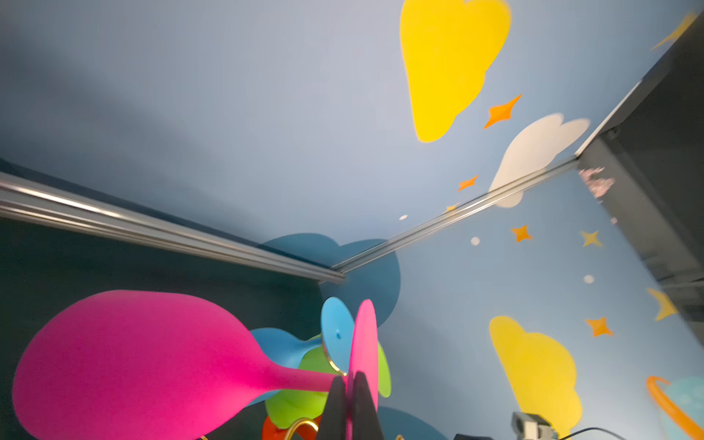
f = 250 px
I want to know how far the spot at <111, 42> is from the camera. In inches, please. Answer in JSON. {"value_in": 8.2}
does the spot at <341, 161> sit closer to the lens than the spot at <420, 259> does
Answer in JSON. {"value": true}
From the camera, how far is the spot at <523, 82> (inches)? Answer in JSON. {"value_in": 15.6}
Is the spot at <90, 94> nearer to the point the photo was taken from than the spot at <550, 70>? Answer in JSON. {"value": true}
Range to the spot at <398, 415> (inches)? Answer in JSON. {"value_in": 32.9}
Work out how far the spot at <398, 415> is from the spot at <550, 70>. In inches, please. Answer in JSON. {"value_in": 36.3}
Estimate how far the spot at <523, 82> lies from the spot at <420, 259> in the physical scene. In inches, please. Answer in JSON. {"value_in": 22.8}
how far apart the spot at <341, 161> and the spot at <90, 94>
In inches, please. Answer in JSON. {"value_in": 12.0}
